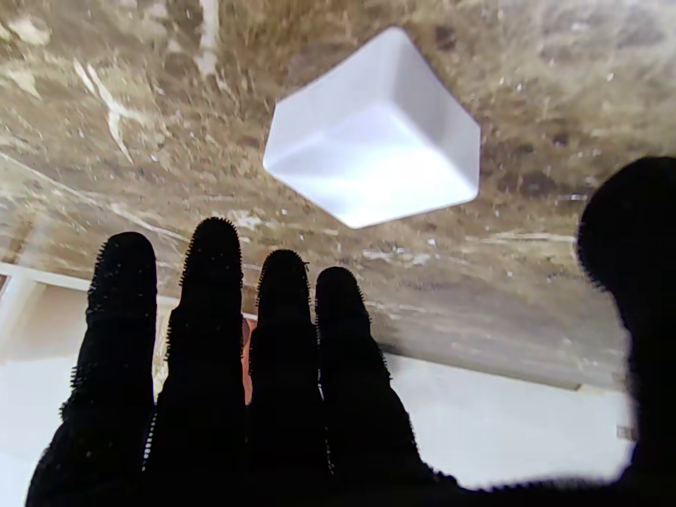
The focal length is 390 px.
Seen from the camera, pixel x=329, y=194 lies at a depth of 15.5 centimetres.
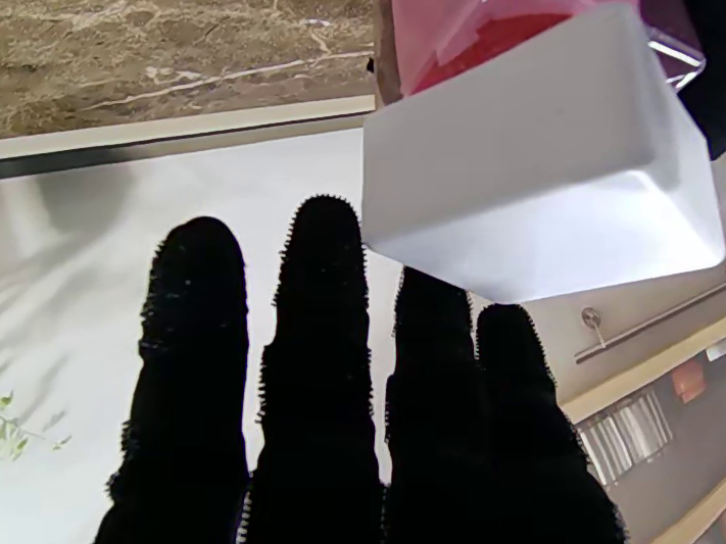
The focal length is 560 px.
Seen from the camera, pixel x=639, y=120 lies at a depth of 7.9 centimetres.
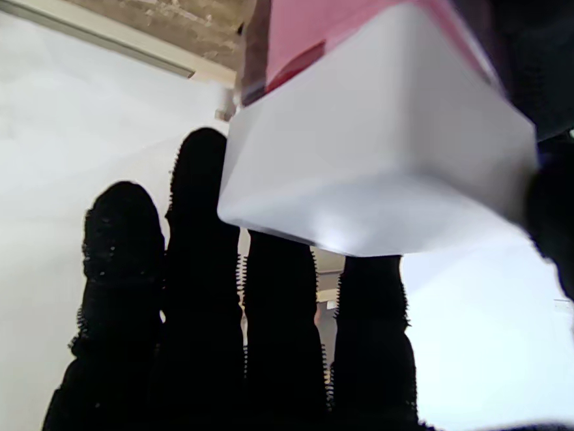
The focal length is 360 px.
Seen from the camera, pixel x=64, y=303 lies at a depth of 50.3 centimetres.
